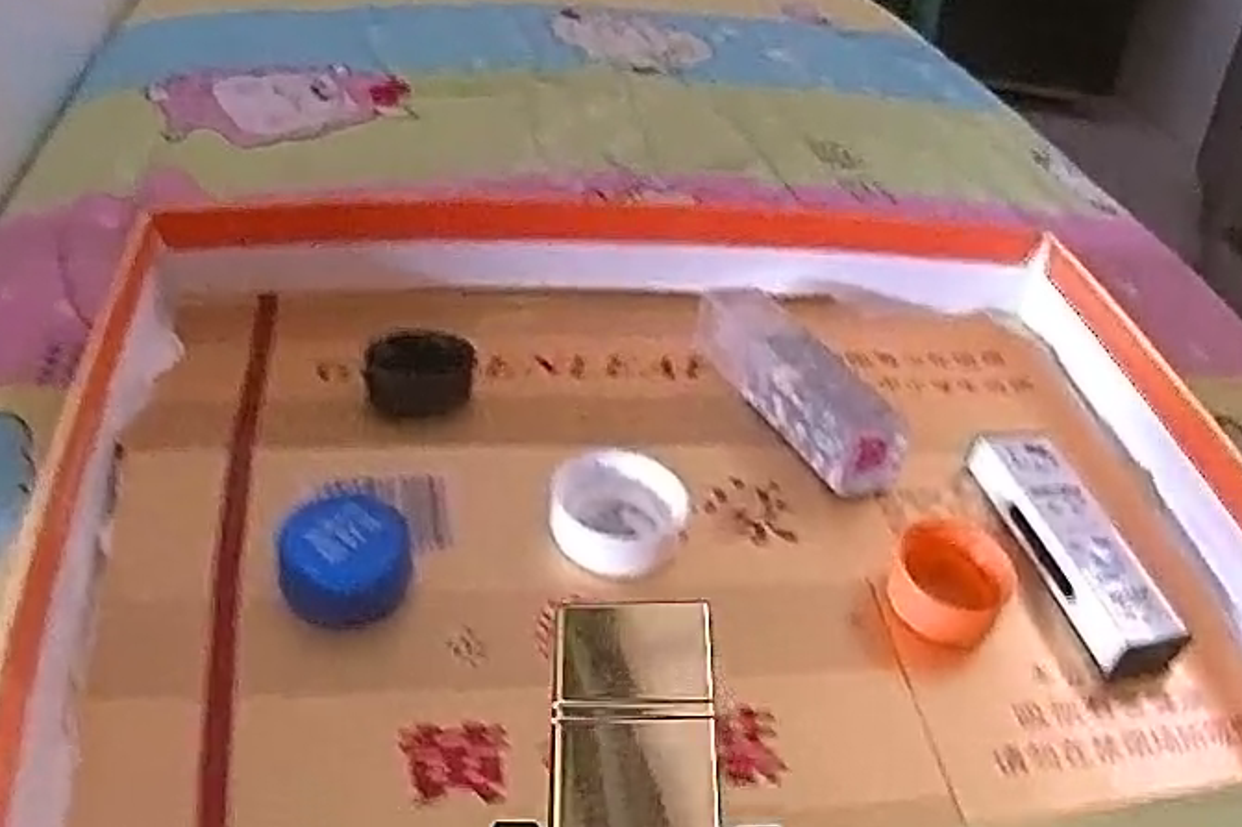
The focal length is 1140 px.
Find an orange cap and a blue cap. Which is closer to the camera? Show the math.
Orange cap: at (948, 585), depth: about 27.1 cm
Blue cap: at (343, 552), depth: about 23.4 cm
Depths: 23.4 < 27.1
Answer: blue cap
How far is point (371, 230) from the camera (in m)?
0.328
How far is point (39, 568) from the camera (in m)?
0.208
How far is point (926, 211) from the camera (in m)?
0.449
